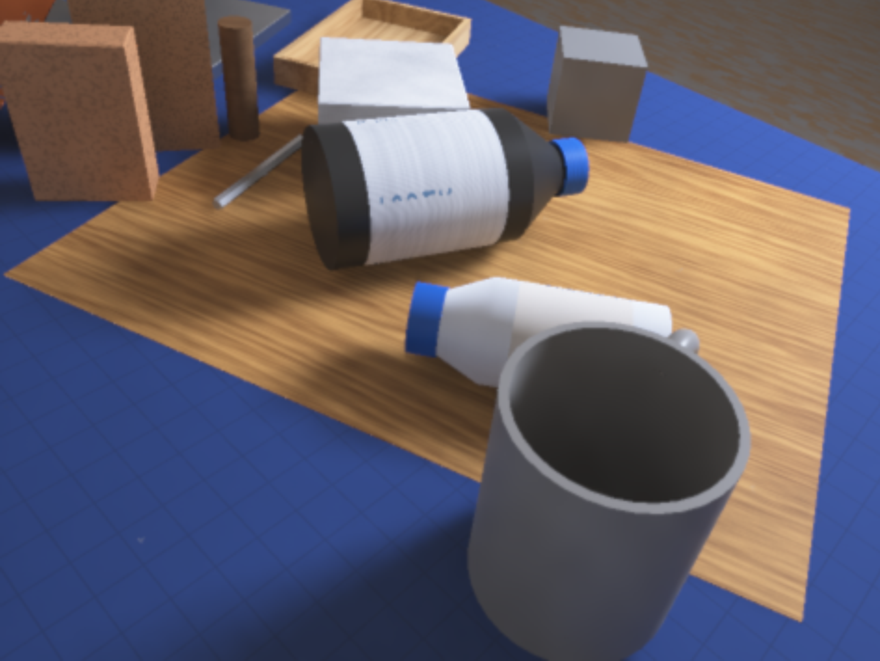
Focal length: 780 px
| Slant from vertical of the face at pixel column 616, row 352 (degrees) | 0 |
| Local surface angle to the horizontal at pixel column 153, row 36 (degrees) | 90 |
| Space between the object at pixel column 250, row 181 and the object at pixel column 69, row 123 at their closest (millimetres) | 31 |
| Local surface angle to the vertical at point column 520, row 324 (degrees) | 53 |
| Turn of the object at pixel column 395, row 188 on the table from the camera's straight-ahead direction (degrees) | 65 |
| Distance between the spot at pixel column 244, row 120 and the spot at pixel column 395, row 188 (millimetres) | 160 |
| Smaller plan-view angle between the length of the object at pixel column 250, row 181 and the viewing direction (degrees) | 20 |
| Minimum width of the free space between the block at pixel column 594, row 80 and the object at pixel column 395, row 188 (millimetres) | 86 |
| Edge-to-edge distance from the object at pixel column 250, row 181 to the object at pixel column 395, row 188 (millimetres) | 44 |
